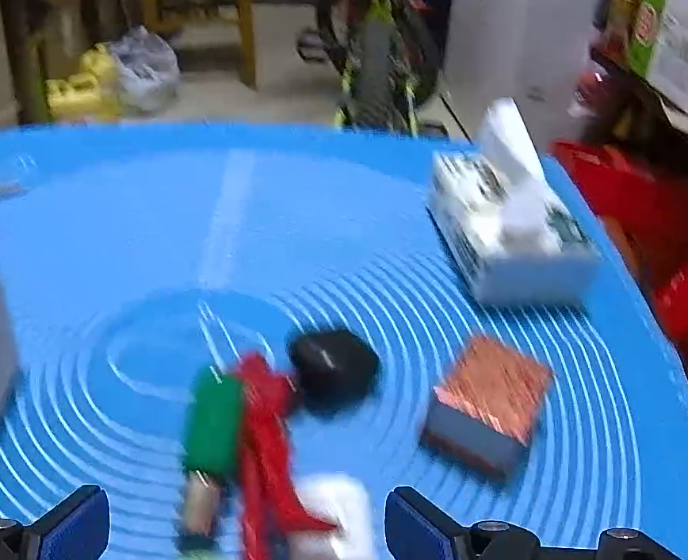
need distance the point at x=186, y=465 to the point at x=609, y=253
(in centimeters) Digits only.
Answer:
40.2
Determine whether the point at x=575, y=66 is located at a distance greater than 280 centimetres from the camera. True or false?
Answer:
false
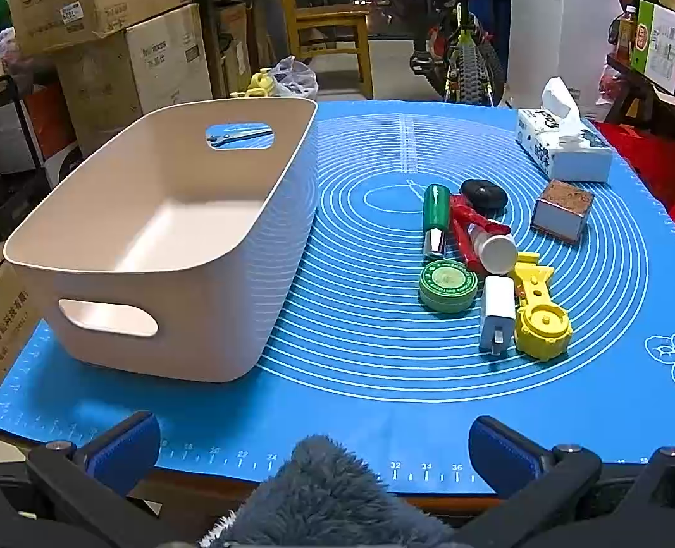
need distance the point at x=550, y=89 to the point at x=637, y=291
(in centimeters) Digits only.
Answer:
32.5
Determine whether the point at x=599, y=174 is located at a distance greater than 35 centimetres from the camera. True or false?
Answer:
true
